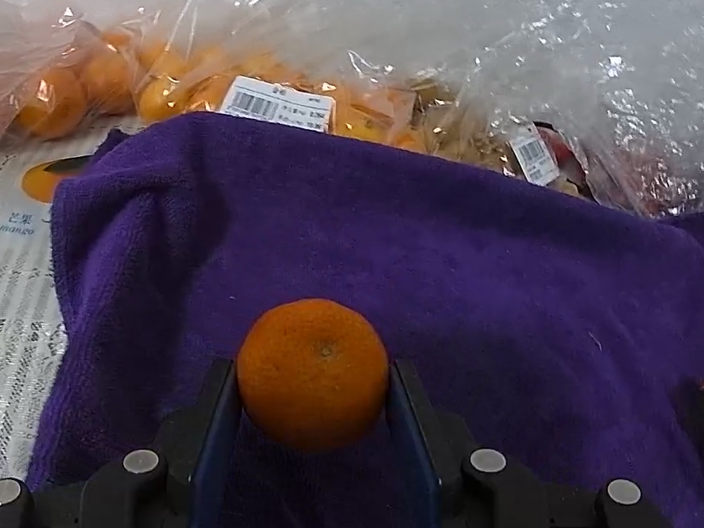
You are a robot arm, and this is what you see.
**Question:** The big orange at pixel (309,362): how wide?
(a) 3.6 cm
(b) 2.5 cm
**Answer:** (a)

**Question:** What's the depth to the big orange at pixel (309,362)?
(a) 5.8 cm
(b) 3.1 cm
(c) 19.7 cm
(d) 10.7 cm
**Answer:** (d)

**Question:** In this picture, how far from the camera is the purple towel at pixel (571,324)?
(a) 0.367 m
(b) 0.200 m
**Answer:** (b)

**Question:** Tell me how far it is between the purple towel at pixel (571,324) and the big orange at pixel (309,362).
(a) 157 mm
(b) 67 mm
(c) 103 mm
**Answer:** (a)

